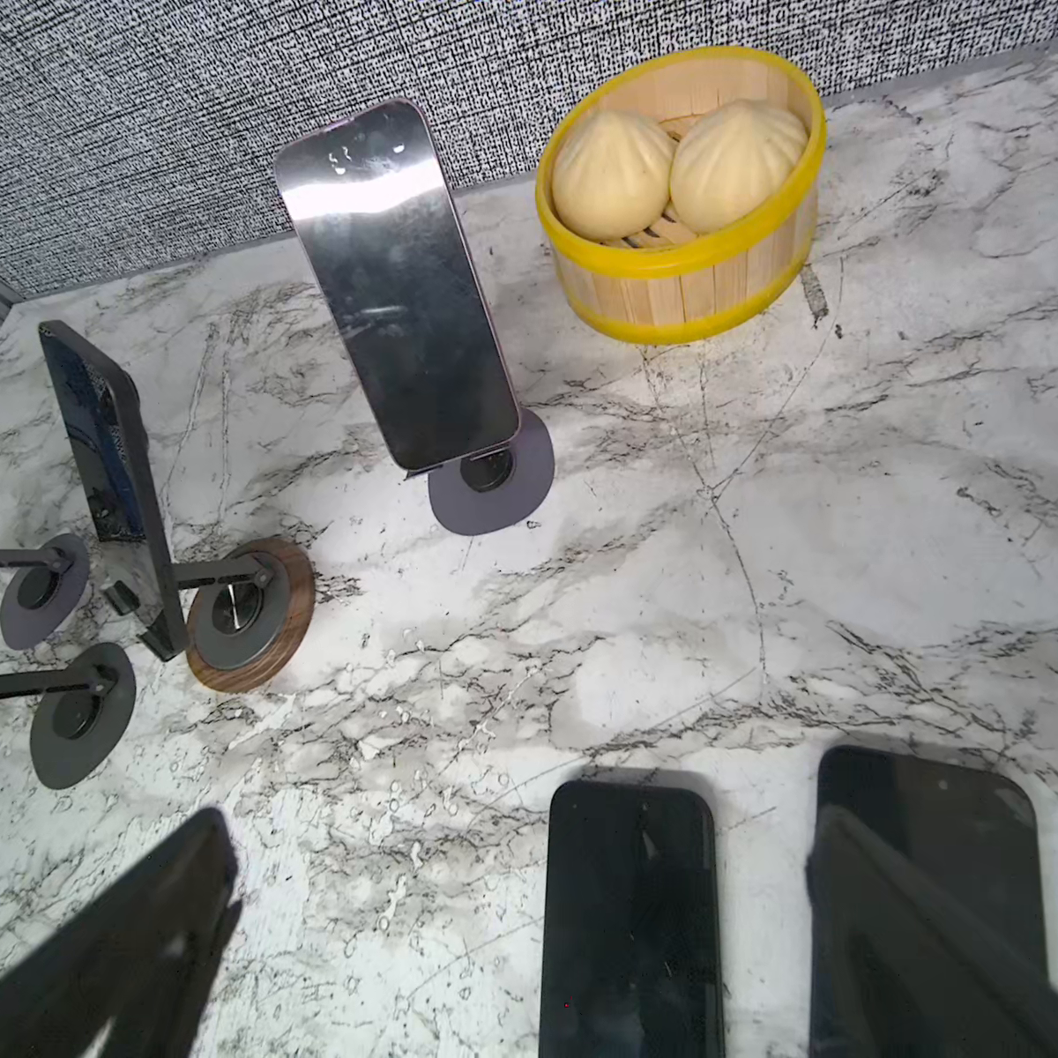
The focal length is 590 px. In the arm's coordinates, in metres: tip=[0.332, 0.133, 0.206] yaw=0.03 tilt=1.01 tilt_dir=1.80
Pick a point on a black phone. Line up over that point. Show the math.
Black phone: pixel (629, 1001)
Where the gripper would land: (667, 866)
Offset right in the picture ≈ -0.020 m
Offset up in the picture ≈ -0.044 m
Picture right, in the arm's axes = (cos(yaw), sin(yaw)) = (cos(0.03), sin(0.03)) = (1.000, 0.030)
Picture up, in the arm's axes = (-sin(yaw), cos(yaw)) = (-0.030, 1.000)
Move = offset right × picture right + offset up × picture up = -0.020 × (1.000, 0.030) + (-0.044) × (-0.030, 1.000) = (-0.019, -0.045) m
Goal = tip + move = (0.332, 0.133) + (-0.019, -0.045) = (0.313, 0.088) m
Length of the move = √((-0.019)² + (-0.045)²) = 0.049 m
Lined up already (within 0.02 m)? 0.049 ≥ 0.02, so no
